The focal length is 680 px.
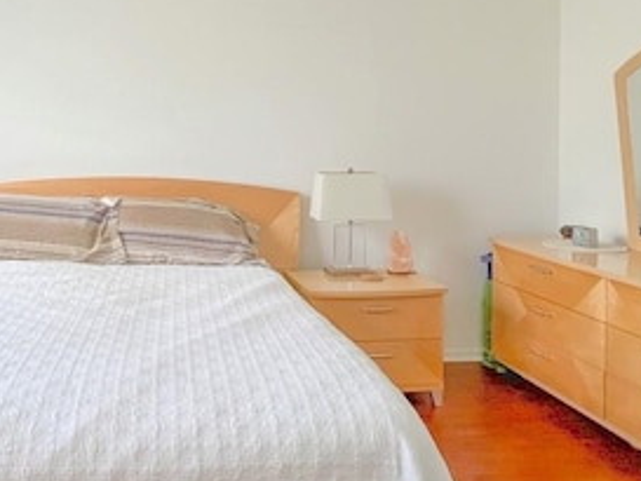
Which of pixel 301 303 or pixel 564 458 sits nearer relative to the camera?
pixel 301 303

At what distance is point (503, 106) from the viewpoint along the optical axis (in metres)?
3.71

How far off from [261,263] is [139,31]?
1293 mm

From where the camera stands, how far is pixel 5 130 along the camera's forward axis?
304 centimetres

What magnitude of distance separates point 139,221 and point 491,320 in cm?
185

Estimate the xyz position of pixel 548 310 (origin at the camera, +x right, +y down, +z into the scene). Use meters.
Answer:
(0.94, 0.28, 3.26)

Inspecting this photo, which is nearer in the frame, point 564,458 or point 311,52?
point 564,458

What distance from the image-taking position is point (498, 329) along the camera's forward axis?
11.9 ft

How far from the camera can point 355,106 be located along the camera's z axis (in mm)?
3492

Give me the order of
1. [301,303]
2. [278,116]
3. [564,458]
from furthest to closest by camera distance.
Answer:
1. [278,116]
2. [564,458]
3. [301,303]

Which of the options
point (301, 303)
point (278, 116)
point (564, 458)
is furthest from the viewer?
point (278, 116)

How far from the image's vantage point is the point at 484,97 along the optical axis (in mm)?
3675

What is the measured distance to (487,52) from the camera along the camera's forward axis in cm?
364

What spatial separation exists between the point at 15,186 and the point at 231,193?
3.43ft

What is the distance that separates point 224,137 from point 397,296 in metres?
1.11

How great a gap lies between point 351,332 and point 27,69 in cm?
195

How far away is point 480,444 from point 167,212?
154cm

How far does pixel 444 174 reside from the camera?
3.67 m

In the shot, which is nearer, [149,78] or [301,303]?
[301,303]

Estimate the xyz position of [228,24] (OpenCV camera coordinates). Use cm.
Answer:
(-46, -108, 326)

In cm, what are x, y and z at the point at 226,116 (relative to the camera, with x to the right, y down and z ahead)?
(-48, -63, 331)

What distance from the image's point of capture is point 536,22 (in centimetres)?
369

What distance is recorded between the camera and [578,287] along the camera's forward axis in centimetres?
306
